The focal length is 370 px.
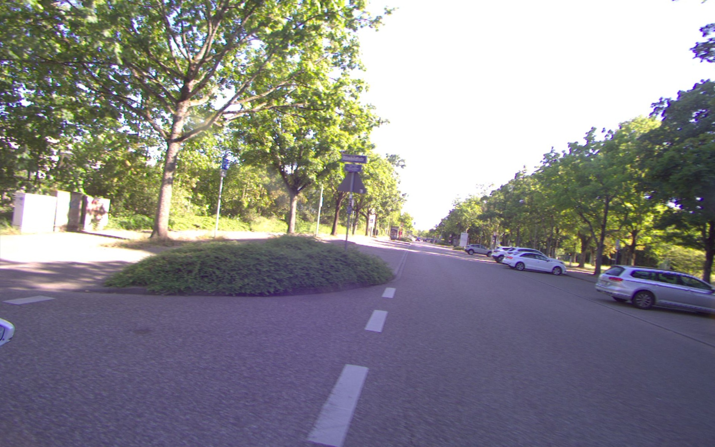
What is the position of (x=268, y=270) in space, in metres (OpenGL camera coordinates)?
(-1.83, -0.71, -7.41)

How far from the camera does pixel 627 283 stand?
526 inches

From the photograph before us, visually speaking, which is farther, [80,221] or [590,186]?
[590,186]

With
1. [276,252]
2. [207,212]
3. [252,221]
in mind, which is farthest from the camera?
[252,221]

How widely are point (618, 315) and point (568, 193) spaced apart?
19938 mm

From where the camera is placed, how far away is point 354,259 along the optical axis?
9.73 meters

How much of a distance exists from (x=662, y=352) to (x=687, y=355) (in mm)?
505

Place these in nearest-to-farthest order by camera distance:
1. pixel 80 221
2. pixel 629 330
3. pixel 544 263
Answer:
pixel 629 330 → pixel 80 221 → pixel 544 263

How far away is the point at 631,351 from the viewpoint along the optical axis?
22.0 ft

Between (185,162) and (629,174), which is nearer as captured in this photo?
(185,162)

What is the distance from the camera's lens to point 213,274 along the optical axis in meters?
6.89

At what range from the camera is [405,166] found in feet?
142

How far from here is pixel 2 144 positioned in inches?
385

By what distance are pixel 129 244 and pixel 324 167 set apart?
13.5 m

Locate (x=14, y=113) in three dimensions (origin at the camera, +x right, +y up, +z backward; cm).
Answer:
(-1129, 378, -1205)

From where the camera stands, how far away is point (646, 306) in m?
13.2

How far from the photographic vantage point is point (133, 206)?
46.3 ft

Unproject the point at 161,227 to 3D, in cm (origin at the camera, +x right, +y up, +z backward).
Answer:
(-570, 17, -1058)

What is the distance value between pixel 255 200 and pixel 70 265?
2039 cm

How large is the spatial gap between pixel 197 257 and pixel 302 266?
6.94ft

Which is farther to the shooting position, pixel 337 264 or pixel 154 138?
pixel 154 138

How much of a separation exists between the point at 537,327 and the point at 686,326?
6609mm

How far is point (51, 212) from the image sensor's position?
33.3 ft
